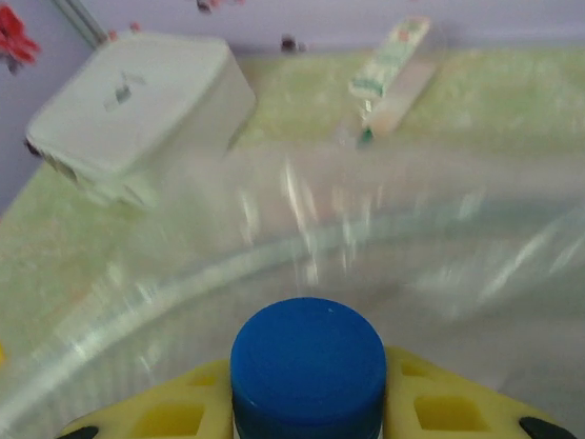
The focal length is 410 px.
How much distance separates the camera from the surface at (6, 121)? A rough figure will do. about 69 cm
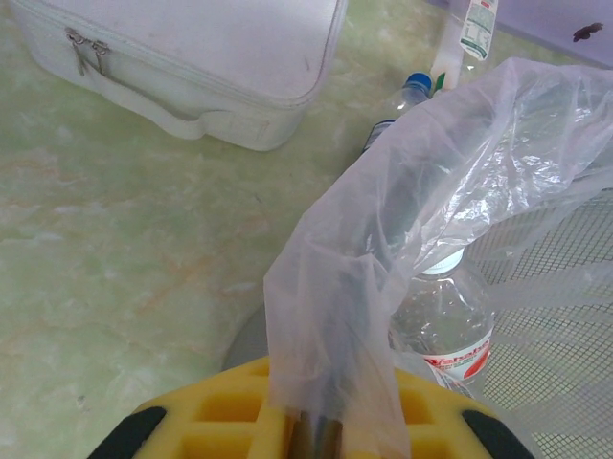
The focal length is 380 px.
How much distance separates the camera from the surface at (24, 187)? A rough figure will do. about 30 cm
